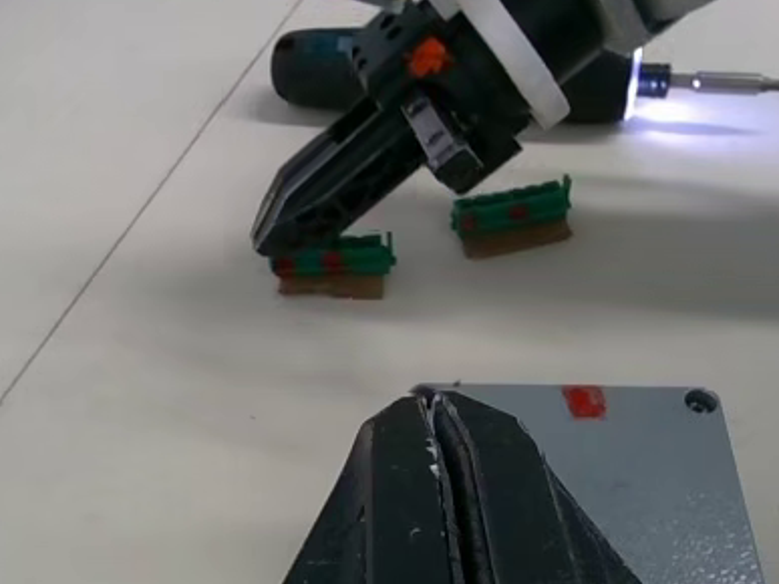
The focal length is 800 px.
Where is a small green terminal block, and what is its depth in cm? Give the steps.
Location: (349, 268)
Edge pixels: (275, 272), (391, 266)
Size in pixels = √((391 − 275)² + (272 − 266)²) = 116 px
Actual size ≈ 4.6 cm
Distance = focal length × actual size / size in pixels = 800 × 4.6 / 116 = 31.7 cm
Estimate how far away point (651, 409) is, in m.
0.18
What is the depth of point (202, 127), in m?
0.40
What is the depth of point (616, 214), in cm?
31.8
